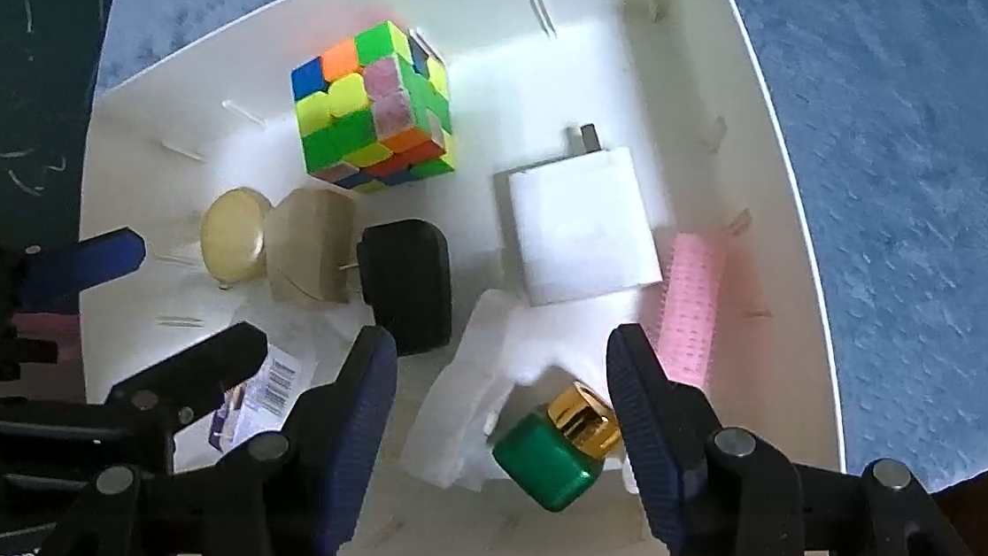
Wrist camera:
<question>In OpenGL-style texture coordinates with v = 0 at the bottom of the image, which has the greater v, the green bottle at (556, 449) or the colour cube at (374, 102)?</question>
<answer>The colour cube</answer>
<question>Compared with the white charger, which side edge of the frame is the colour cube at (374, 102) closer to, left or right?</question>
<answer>Left</answer>
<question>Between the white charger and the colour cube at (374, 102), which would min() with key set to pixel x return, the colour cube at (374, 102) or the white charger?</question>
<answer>The colour cube</answer>
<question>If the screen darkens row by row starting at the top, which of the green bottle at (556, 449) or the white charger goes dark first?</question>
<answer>The white charger</answer>
